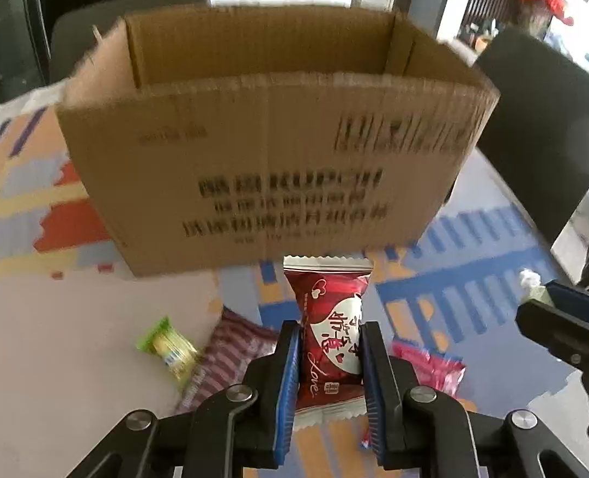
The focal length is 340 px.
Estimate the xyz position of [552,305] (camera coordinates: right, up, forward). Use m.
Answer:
(0.126, -0.032, 0.127)

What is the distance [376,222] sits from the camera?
22.9cm

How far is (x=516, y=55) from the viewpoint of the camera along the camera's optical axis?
0.526 metres

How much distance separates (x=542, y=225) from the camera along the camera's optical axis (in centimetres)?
55.0

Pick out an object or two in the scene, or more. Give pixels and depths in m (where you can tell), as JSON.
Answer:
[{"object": "open cardboard box", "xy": [274, 181], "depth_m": 0.179}, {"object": "red snack packet", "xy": [332, 339], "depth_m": 0.108}, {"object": "worktop", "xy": [35, 366]}]

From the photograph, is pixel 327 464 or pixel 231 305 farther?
pixel 231 305

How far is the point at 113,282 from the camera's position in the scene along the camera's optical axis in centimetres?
23.3

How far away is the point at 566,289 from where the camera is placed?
0.400 ft

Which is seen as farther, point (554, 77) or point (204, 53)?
point (554, 77)

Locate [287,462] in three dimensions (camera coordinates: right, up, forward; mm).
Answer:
(-7, -132, 167)

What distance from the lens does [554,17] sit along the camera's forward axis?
141.0cm

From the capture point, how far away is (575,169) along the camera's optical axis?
46.2 centimetres

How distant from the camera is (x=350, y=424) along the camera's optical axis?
0.182 m

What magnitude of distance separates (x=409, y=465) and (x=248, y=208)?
159 mm

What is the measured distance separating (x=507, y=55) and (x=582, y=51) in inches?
126.63

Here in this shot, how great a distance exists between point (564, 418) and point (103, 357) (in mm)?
352

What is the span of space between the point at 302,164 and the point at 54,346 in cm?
22.3

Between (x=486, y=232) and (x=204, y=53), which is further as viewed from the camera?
(x=486, y=232)
